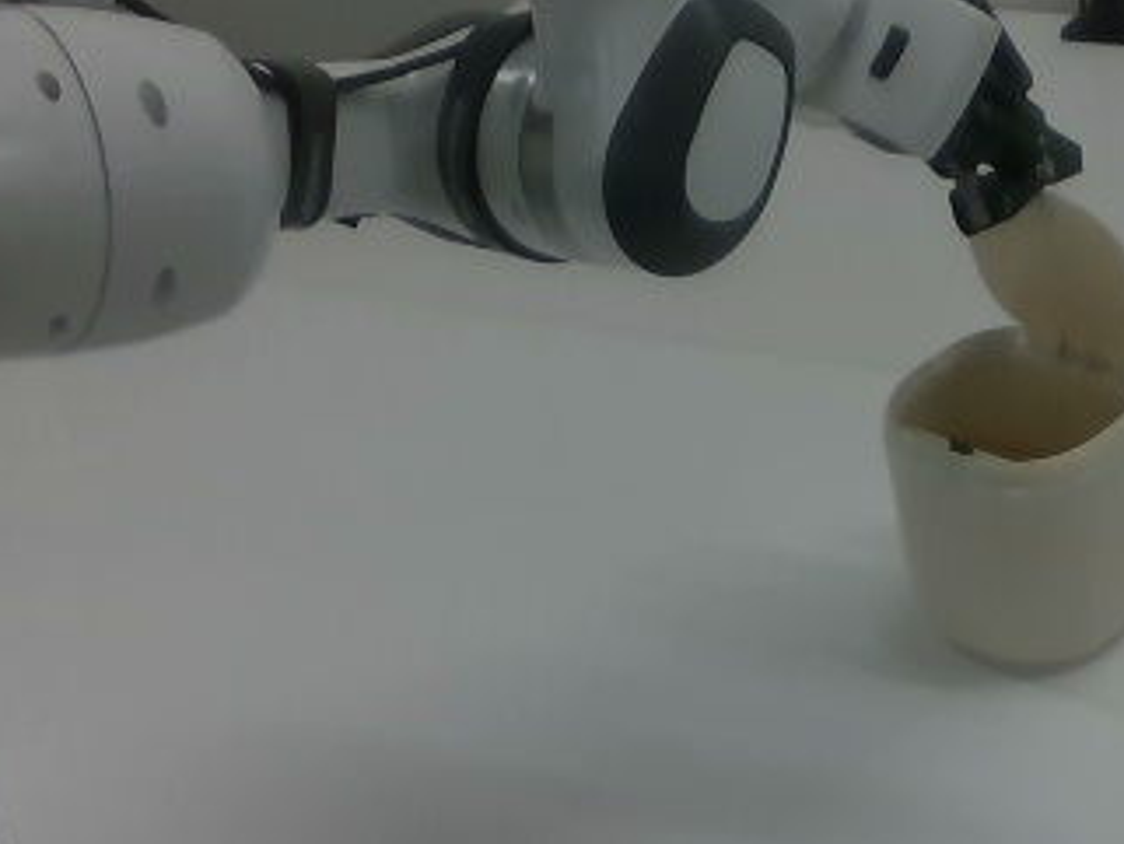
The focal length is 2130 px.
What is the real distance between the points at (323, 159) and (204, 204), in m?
0.177
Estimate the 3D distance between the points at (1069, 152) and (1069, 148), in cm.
0.3
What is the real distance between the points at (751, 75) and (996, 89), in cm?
21.9
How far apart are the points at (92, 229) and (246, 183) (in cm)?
5.4
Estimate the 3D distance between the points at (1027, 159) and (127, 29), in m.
0.485
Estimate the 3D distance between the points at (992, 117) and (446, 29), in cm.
25.3
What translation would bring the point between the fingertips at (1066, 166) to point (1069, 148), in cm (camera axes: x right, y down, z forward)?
0.0, -0.7, -1.5
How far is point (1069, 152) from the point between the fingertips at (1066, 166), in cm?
1.8
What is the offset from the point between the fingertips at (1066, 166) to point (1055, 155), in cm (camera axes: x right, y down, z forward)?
-0.8, -0.2, -2.5
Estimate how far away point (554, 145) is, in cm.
81.4
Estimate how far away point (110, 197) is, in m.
0.635
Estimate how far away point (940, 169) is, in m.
0.977
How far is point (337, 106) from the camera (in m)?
0.830
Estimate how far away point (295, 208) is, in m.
0.823
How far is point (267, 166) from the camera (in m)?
0.680
